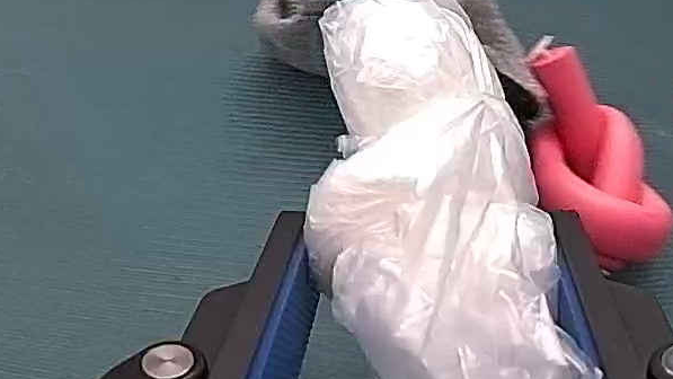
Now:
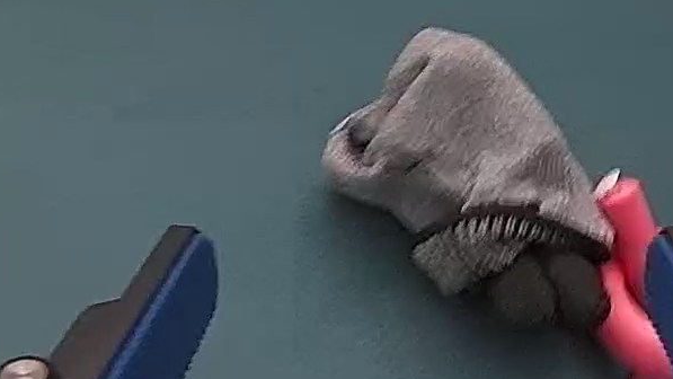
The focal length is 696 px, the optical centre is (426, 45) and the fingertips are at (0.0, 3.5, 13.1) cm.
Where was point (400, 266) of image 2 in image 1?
[331, 126]
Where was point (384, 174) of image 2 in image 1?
[303, 21]
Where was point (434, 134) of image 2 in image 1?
out of view
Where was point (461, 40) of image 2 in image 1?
out of view
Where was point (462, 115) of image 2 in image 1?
out of view
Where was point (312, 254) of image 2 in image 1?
[243, 116]
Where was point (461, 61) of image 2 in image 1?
out of view
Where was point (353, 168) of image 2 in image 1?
[276, 21]
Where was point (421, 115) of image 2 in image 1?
out of view
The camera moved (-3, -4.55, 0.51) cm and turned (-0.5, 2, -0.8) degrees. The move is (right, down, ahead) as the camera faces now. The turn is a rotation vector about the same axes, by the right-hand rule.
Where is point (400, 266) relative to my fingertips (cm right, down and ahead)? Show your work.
Match in image 1: (331, 126)
Lens distortion: small
Without the rotation = (331, 126) rotated by (0.5, -2, 0.8) degrees = (305, 119)
Disparity in y = 119 - 266 = -147 px
Pixels from centre = 119 - 45 = 74 px
Depth = (focal length · move down - pixels from centre · move ahead) / disparity = (696 · (-4.55) - 74 · 0.51) / (-147) = (-3166.8 - 37.74) / (-147) = -3204.54 / (-147) = 21.8 cm
Right of the camera ≈ -0.8 cm
Down from the camera ≈ 7.2 cm
Offset = (right, down, depth) - fingertips = (-0.8, 7.2, 21.8) - (0.0, 3.5, 13.1) = (-0.8, 3.7, 8.7) cm
Between the fingers? no
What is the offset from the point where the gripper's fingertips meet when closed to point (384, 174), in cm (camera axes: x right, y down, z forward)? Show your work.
Match in image 1: (303, 21)
Lens distortion: small
Without the rotation = (303, 21) rotated by (0.5, -2, 0.8) degrees = (278, 13)
Disparity in y = 13 - 174 = -161 px
Pixels from centre = 13 - 45 = -32 px
Depth = (focal length · move down - pixels from centre · move ahead) / disparity = (696 · (-4.55) - (-32) · 0.51) / (-161) = (-3166.8 - (-16.32)) / (-161) = -3150.48 / (-161) = 19.6 cm
Right of the camera = (x - centre x) · depth / focal length = (384 - 426) · 19.6 / 696 = -1.2 cm
Down from the camera = (y - centre y) · depth / focal length = (174 - 45) · 19.6 / 696 = 3.6 cm
Offset = (right, down, depth) - fingertips = (-1.2, 3.6, 19.6) - (0.0, 3.5, 13.1) = (-1.2, 0.1, 6.5) cm
Between the fingers? no
